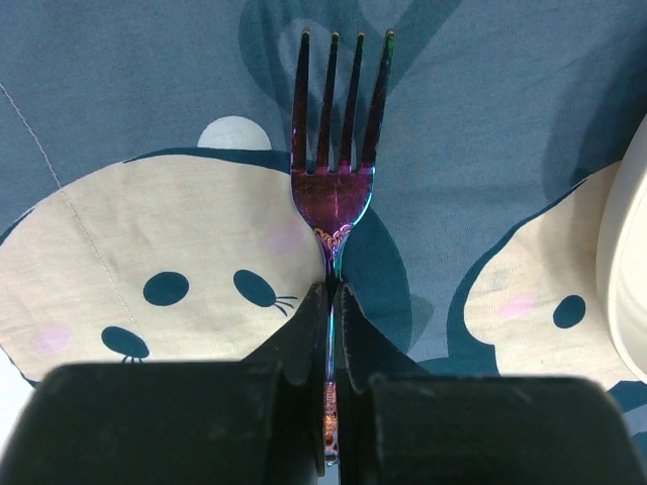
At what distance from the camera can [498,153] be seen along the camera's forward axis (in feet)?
0.395

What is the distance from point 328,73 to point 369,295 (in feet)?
0.254

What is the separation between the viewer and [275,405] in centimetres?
3.8

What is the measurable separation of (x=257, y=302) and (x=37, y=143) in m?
0.080

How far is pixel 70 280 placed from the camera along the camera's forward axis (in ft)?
0.423

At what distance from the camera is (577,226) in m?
0.136

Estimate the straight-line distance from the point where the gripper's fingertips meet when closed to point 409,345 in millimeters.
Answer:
40

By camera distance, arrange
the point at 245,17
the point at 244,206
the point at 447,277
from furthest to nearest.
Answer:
the point at 447,277 → the point at 244,206 → the point at 245,17

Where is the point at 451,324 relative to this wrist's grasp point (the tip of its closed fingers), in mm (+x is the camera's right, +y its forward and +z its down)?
(48, 6, 13)

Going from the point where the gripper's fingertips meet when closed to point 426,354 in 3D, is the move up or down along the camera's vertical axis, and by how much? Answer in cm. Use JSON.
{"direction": "down", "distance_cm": 2.7}

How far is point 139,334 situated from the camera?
5.65 inches

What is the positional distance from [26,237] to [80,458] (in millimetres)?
117

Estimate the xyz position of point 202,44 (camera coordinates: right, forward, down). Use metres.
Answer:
(-0.031, 0.098, -0.049)

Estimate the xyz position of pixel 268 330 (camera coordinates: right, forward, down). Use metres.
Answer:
(-0.023, 0.148, 0.033)

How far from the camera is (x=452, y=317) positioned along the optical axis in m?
0.154

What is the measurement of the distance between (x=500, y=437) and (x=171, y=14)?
107mm

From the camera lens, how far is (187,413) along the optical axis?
32 mm

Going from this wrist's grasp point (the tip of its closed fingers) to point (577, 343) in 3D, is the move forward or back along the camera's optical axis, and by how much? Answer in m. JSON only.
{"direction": "forward", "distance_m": 0.021}

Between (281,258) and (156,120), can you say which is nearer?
(156,120)

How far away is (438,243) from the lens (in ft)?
0.445

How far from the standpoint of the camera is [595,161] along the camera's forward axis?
12.4cm

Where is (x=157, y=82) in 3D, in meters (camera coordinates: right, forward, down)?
(-0.044, 0.101, -0.042)

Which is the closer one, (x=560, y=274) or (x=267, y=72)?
(x=267, y=72)

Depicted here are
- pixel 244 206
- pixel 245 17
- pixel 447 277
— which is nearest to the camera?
pixel 245 17

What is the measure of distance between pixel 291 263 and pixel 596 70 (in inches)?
4.21

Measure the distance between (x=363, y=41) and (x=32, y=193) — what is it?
102mm
